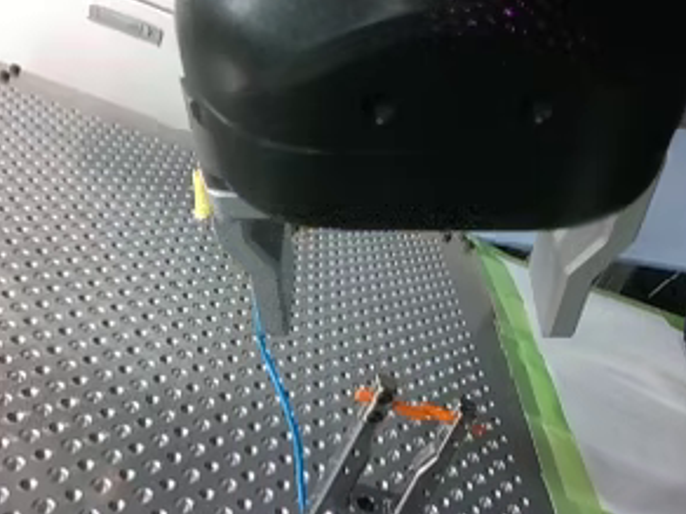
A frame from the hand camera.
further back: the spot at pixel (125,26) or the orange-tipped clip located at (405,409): spot at pixel (125,26)
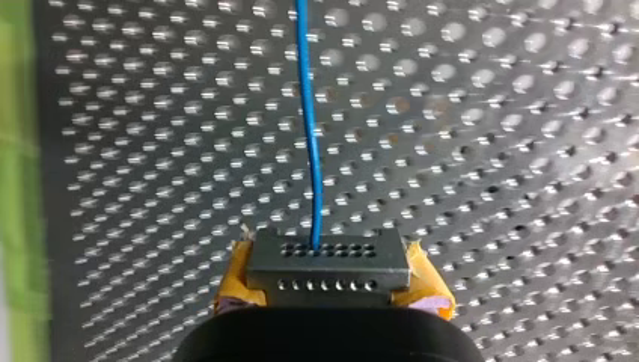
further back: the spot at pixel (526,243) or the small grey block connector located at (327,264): spot at pixel (526,243)
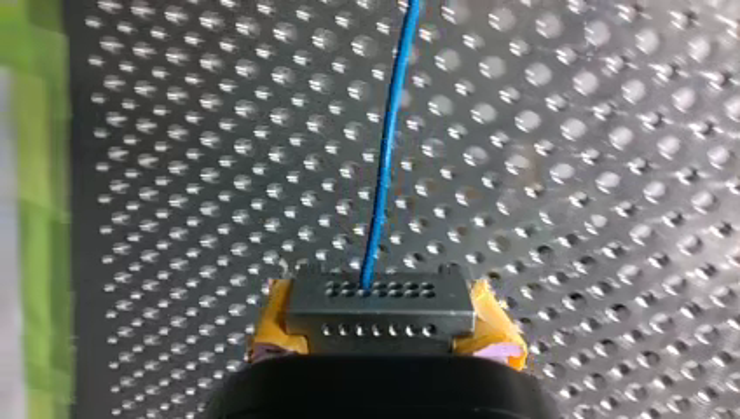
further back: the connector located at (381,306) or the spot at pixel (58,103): spot at pixel (58,103)
